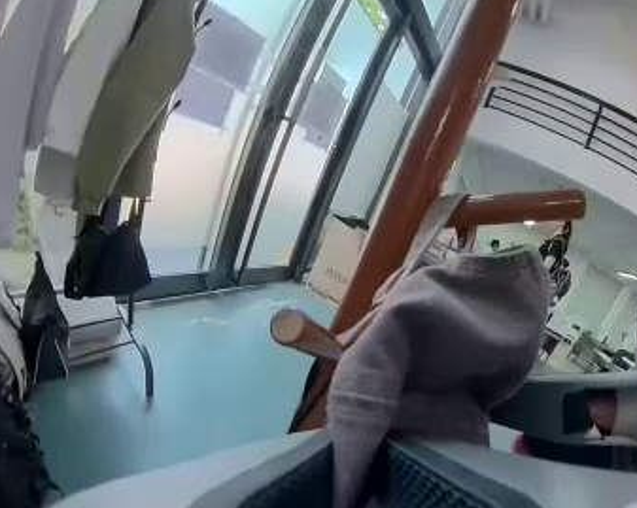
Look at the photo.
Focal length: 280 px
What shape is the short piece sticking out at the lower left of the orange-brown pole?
It's a short cylinder with a flat round end.

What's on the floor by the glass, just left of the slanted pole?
It's a light tan shopping bag.

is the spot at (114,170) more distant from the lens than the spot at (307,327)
yes

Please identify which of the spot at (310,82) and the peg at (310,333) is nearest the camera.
the peg at (310,333)

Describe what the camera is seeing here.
A tilted indoor view of a grey knit garment hanging on a brown wooden stand near the gripper, with clothes on a rack at left, tall glass doors and a blue-green floor behind.

